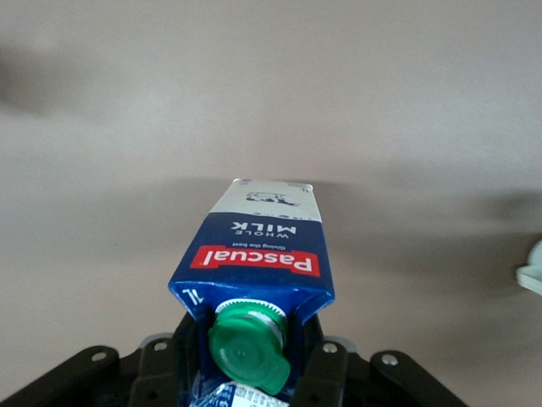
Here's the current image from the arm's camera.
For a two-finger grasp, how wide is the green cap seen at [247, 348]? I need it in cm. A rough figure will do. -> approx. 3 centimetres
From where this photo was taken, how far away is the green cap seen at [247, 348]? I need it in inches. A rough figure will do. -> approx. 5 inches
